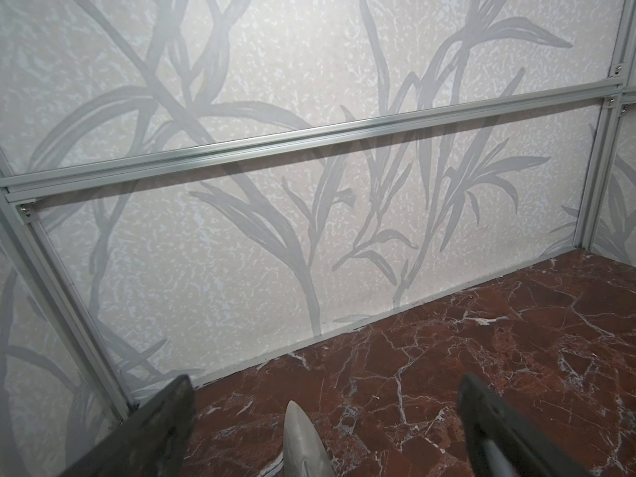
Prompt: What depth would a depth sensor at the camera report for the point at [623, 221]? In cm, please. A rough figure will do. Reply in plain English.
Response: That's 68 centimeters.

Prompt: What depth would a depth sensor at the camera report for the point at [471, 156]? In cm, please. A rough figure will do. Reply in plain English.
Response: That's 60 centimeters.

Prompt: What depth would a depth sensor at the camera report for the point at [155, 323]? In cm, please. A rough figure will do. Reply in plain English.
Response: That's 50 centimeters.

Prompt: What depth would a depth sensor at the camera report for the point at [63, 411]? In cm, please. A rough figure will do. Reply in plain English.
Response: That's 41 centimeters.

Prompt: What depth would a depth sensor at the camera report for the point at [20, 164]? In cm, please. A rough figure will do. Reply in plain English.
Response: That's 39 centimeters.

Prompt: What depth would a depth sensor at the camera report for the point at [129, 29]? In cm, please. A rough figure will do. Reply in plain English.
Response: That's 38 centimeters.

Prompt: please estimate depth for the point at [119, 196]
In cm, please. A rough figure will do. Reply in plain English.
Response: It's about 43 centimeters away.

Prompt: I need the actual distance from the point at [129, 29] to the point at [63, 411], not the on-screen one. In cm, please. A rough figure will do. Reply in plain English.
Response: 53 centimeters or so.

